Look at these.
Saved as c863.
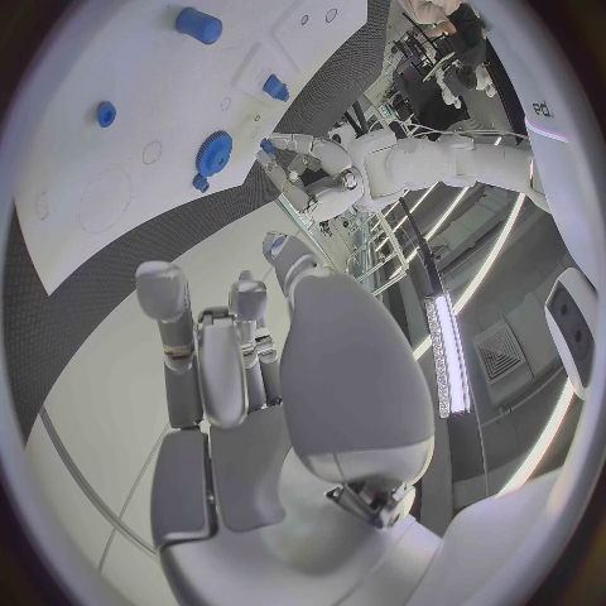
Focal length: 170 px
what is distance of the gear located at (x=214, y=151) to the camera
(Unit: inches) 7.4 in
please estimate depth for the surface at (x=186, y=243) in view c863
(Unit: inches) 12.8 in
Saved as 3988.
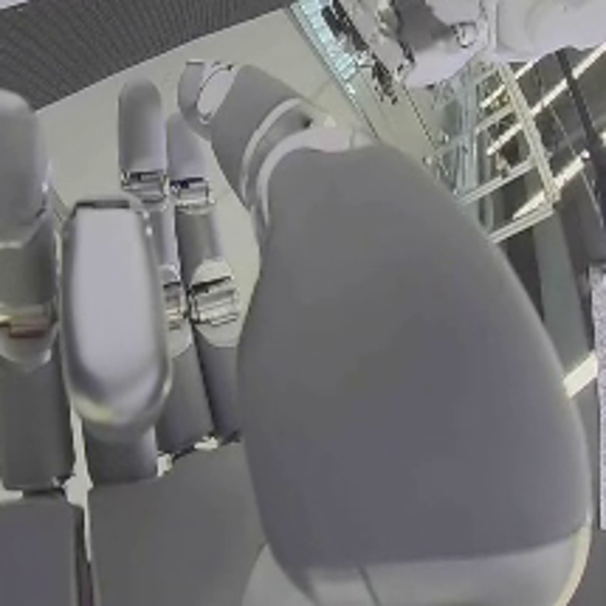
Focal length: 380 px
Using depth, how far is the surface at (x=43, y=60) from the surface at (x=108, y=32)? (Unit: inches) 2.8 in
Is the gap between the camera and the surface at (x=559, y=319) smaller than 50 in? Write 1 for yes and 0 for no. 0
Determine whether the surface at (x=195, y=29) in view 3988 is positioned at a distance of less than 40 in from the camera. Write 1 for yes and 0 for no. 1
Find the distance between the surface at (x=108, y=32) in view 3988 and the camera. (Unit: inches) 11.0 in
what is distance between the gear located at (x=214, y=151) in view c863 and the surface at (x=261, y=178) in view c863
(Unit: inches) 11.2 in
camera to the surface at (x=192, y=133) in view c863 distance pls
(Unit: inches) 5.6 in
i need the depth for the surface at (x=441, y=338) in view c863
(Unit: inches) 18.7 in
